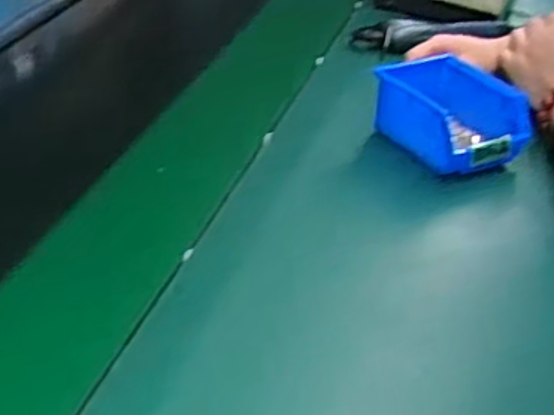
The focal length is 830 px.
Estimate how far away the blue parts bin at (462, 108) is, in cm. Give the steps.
Edges: (374, 115), (531, 115)
Actual span ≈ 15.8 cm
Span in the image = 531 - 374 = 157 px
Depth = focal length × actual span / span in the image = 830 × 15.8 / 157 = 83.5 cm
